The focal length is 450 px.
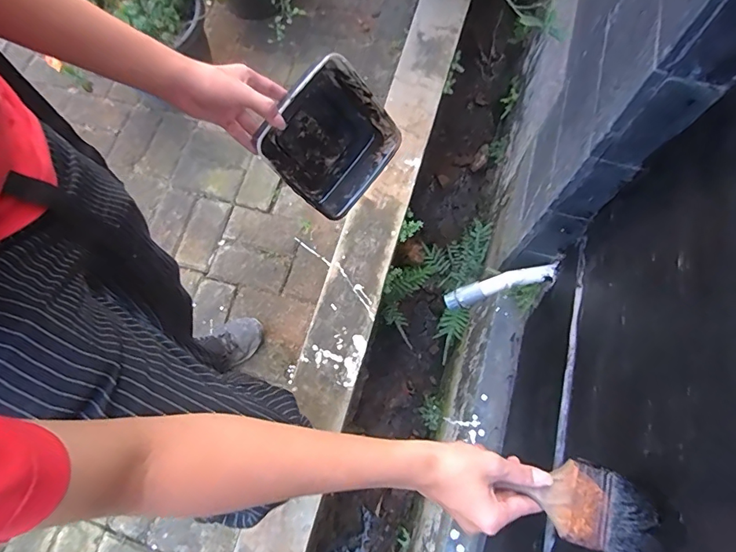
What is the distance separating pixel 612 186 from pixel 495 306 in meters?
0.441

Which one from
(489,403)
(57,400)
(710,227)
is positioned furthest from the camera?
(489,403)

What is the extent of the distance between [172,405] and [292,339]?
0.785 metres

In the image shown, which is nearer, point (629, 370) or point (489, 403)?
point (629, 370)

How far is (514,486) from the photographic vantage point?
1.431 ft

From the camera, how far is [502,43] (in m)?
2.043

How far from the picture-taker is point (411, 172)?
110.7cm

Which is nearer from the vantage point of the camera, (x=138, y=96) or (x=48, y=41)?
(x=48, y=41)

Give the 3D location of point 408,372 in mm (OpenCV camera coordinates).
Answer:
(143, 335, 1581)

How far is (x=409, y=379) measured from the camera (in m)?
1.570

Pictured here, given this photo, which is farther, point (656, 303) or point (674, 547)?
point (656, 303)

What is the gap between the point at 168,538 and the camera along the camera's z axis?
1039 millimetres

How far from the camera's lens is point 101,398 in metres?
0.369

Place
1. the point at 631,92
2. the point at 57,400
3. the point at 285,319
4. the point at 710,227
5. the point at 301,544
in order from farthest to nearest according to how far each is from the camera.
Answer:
the point at 285,319 > the point at 301,544 > the point at 631,92 > the point at 710,227 > the point at 57,400

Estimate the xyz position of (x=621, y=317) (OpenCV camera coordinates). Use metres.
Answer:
(0.335, 0.055, 0.598)

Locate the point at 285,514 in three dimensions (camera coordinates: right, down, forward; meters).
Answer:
(-0.159, 0.463, 0.885)

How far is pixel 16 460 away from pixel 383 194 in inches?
36.61

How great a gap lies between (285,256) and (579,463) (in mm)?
935

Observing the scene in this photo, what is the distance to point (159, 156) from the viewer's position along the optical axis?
135.6cm

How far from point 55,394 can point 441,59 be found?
1159 mm

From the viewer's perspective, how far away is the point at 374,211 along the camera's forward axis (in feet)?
3.547

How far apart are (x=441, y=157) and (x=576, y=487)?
1593 millimetres

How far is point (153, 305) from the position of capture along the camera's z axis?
660 millimetres
